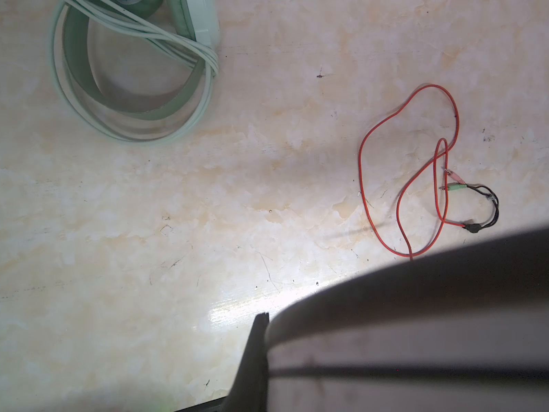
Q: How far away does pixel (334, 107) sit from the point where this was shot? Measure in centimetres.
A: 35.2
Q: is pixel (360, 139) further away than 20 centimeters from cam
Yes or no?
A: Yes
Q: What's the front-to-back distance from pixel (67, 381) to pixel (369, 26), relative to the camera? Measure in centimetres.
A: 6.6
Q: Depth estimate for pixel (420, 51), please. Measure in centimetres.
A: 38.0
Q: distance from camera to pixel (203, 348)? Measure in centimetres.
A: 32.4
